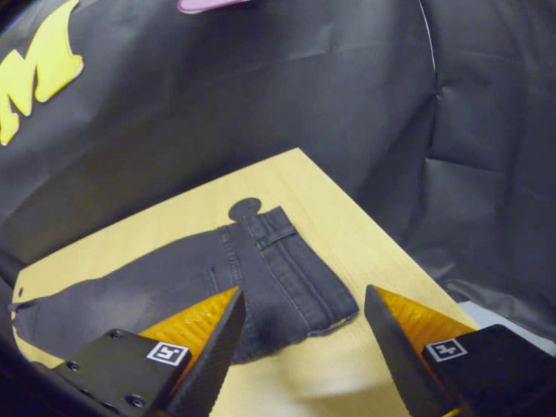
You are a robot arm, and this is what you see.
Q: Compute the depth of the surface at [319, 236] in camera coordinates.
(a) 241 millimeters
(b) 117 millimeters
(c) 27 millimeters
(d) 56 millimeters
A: a
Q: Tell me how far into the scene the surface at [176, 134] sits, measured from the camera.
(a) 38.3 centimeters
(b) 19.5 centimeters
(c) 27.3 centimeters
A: a
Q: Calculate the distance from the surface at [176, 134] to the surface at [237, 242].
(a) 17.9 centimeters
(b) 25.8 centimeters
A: b
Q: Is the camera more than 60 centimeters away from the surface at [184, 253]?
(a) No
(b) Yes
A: a
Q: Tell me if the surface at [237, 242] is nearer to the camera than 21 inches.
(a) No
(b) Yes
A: b
